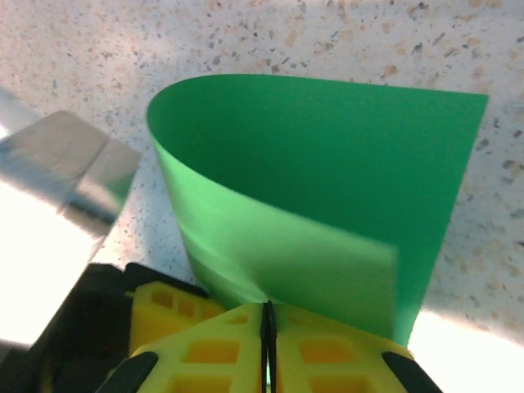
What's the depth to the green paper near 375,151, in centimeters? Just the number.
8.9
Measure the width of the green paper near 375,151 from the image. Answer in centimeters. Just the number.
8.4
